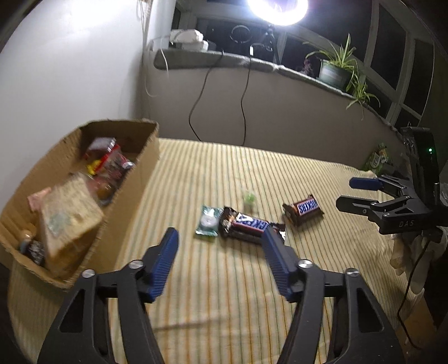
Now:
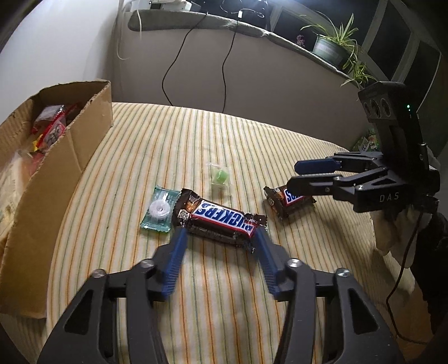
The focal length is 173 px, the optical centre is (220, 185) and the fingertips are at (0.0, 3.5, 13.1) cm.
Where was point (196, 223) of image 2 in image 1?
[236, 229]
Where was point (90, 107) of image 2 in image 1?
[150, 144]
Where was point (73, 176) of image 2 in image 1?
[137, 196]
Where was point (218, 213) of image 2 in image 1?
[251, 222]
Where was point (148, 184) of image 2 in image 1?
[197, 204]
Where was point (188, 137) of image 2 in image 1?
[222, 169]
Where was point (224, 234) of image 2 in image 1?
[256, 236]
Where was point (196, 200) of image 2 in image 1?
[234, 214]
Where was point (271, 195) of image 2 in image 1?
[288, 209]
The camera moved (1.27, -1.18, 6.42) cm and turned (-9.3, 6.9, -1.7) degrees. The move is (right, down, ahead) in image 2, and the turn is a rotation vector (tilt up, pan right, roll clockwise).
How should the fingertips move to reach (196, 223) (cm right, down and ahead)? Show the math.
In image 1: (236, 229)
Lens distortion: small
Corrected for the turn = (236, 229) rotated by (9.3, -6.9, 1.7) degrees = (214, 200)
Parallax in y = 200 − 223 = -23 px
Pixels from centre = 200 − 185 = 15 px
Depth = (focal length × move down − pixels from centre × move ahead) ÷ parallax = (173 × (-1.18) − 15 × 6.42) ÷ (-23) = (-204.14 − 96.3) ÷ (-23) = -300.44 ÷ (-23) = 13.1 cm
Right of the camera = (x − centre x) × depth ÷ focal length = (196 − 220) × 13.1 ÷ 173 = -1.8 cm
Down from the camera = (y − centre y) × depth ÷ focal length = (223 − 185) × 13.1 ÷ 173 = 2.9 cm
Offset = (right, down, depth) − fingertips = (-1.8, 2.9, 13.1) − (0.0, 3.5, 13.1) = (-1.8, -0.6, 0.0) cm
Would the fingertips close on that exact spot? yes
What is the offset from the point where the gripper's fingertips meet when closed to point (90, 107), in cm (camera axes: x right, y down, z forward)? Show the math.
In image 1: (150, 144)
Lens distortion: too large to triangulate
Depth ≈ 11.8 cm
Right of the camera ≈ -12.5 cm
Down from the camera ≈ -7.5 cm
Offset = (right, down, depth) − fingertips = (-12.5, -7.5, 11.8) − (0.0, 3.5, 13.1) = (-12.5, -11.0, -1.3) cm
Would the fingertips close on that exact spot? no
